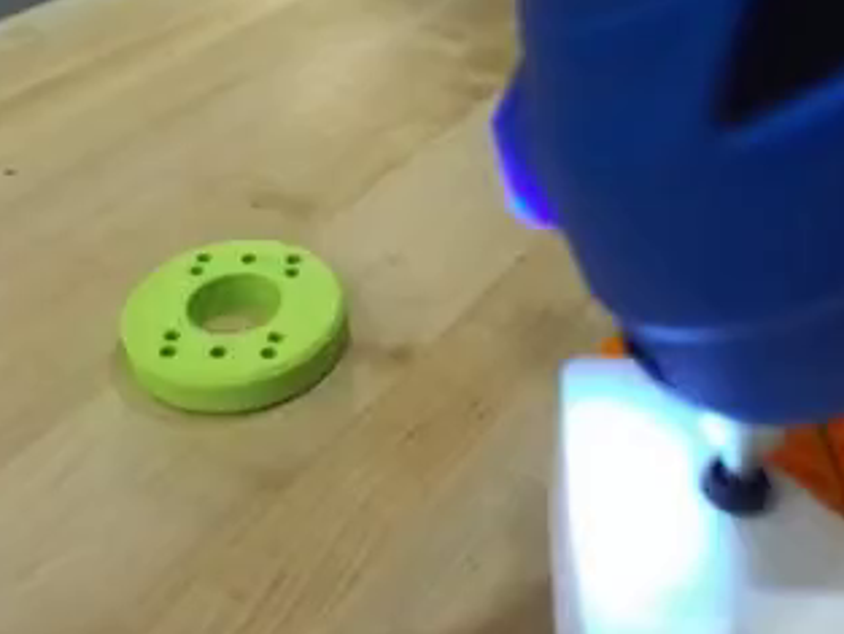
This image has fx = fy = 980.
Edge to edge, the lime-green disc seen at [235, 317] spans 8.7 cm.
Looking through the camera, the lime-green disc seen at [235, 317] is about 41.6 cm away.
